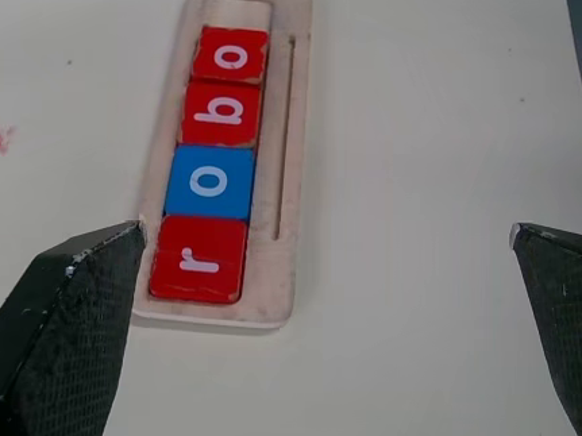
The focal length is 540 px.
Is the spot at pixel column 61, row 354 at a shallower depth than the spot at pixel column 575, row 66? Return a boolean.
True
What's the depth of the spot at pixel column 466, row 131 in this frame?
23.1 cm, roughly.
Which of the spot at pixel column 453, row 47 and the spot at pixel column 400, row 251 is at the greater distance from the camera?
My answer is the spot at pixel column 453, row 47.
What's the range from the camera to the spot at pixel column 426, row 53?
Around 24.9 cm.
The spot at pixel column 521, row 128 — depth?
It's roughly 23.4 cm from the lens.
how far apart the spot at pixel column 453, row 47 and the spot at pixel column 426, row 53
Roughly 1.5 cm.
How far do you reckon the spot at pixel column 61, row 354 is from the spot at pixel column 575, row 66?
approx 26.4 cm
